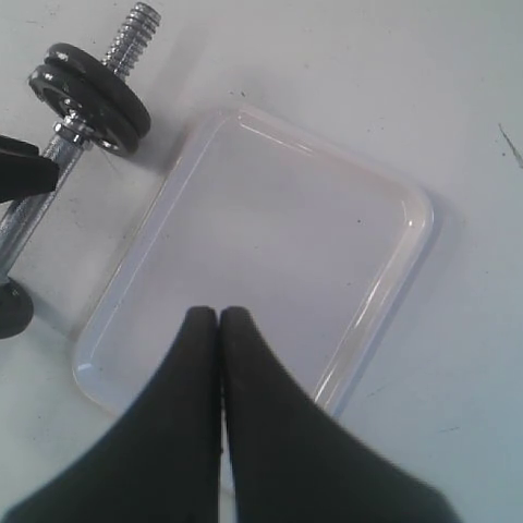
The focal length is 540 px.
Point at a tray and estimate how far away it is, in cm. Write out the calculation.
Location: (296, 217)
Edge pixels: (139, 230), (365, 354)
Apparent size = √((365 − 139)² + (354 − 230)²) = 258 px
Actual size ≈ 20.6 cm
Depth = focal length × actual size / apparent size = 540 × 20.6 / 258 = 43.1 cm
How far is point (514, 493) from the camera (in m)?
0.366
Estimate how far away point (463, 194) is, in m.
0.413
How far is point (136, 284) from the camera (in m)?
0.447
